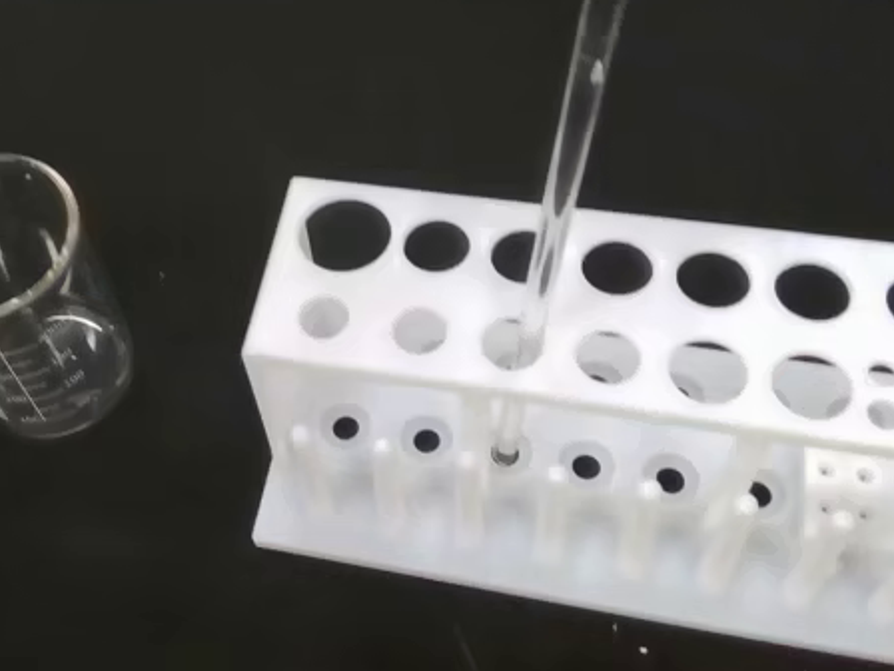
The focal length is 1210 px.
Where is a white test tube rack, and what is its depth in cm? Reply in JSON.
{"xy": [681, 398], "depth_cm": 35.2}
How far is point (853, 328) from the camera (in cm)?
35.9
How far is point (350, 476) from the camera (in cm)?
43.4
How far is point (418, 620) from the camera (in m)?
0.415
